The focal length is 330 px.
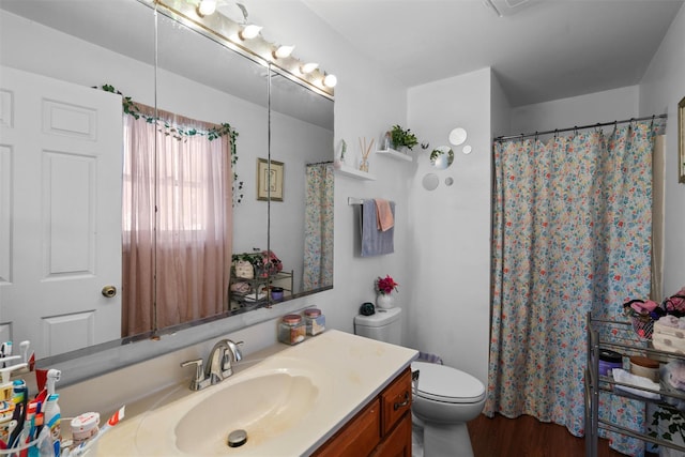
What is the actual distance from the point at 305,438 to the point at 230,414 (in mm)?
385

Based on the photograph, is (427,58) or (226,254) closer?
(226,254)

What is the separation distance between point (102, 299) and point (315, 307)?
965 mm

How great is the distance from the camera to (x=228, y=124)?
49.4 inches

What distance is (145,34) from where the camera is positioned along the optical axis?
3.30 ft

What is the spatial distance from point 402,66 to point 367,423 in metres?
2.21

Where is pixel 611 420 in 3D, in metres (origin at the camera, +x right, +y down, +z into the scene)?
(1.71, 1.22, 2.09)

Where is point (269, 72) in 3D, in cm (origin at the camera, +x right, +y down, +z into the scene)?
(-32, -68, 143)

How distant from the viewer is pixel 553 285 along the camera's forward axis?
90.3 inches

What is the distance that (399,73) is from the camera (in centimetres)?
243

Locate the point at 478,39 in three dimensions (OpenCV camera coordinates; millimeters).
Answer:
(823, -1143, 1983)

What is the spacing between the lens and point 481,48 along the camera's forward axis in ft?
6.84

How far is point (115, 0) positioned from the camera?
37.2 inches

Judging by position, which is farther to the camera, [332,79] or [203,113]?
[332,79]

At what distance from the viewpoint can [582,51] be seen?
2.12 m

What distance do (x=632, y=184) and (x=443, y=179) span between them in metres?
1.13

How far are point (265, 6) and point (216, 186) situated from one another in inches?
34.5

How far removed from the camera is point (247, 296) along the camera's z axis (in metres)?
1.33

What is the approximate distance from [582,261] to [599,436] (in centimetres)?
114

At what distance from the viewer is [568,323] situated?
221cm

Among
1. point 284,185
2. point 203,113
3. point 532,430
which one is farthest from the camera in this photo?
point 532,430

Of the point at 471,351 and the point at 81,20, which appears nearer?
the point at 81,20

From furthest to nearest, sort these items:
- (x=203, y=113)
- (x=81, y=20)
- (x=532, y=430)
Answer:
(x=532, y=430) > (x=203, y=113) > (x=81, y=20)
